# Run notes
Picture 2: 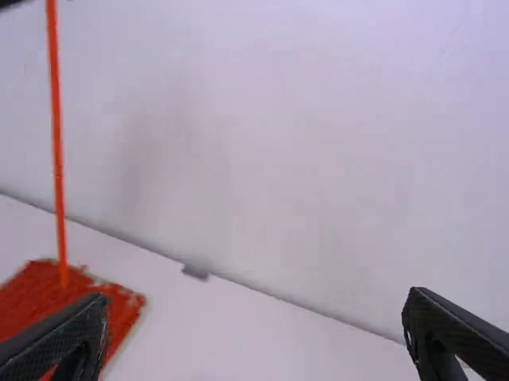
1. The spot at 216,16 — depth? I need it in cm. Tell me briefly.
About 52.8 cm from the camera.
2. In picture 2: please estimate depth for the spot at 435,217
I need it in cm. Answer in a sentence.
It's about 59.7 cm away.
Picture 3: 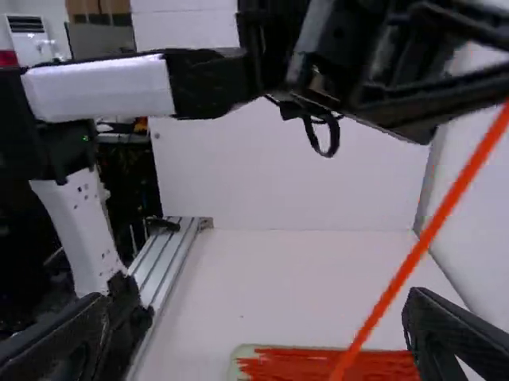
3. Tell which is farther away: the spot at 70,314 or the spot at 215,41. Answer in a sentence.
The spot at 215,41 sits farther back.
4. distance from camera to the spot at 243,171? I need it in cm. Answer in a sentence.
I'd estimate 90.2 cm.
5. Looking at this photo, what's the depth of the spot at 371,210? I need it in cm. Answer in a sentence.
I'd estimate 93.3 cm.
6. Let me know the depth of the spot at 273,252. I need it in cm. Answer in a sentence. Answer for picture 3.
It's 87.0 cm away.
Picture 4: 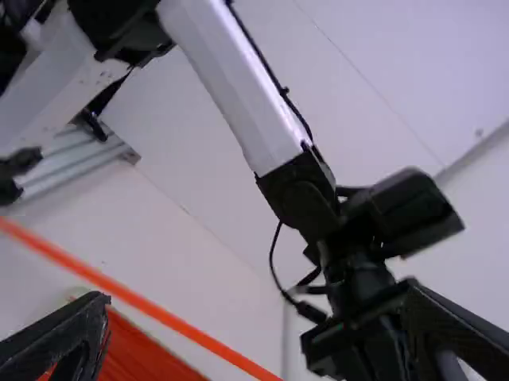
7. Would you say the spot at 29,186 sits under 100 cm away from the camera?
Yep
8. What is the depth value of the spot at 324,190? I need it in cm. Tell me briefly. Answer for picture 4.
26.8 cm.
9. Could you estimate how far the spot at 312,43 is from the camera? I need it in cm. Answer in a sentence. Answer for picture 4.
The camera is 74.6 cm from the spot at 312,43.
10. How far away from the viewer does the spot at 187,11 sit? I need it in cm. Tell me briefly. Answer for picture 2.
Around 53.4 cm.
